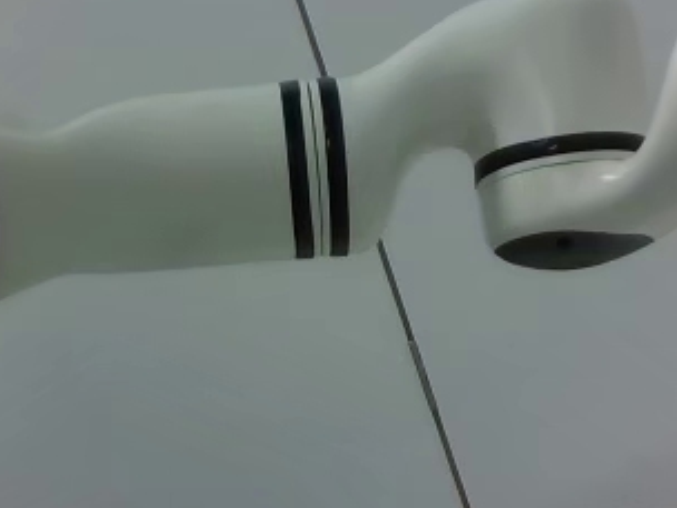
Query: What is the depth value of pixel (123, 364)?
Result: 87.0 centimetres
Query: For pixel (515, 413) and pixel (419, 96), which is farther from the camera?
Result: Pixel (515, 413)
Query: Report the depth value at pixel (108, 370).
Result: 87.1 centimetres
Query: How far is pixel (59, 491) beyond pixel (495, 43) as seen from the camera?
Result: 41.1 centimetres
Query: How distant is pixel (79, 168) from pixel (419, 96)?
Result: 12.0 centimetres
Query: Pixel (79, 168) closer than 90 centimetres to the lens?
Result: Yes
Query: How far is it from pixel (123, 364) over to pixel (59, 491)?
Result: 9.5 centimetres
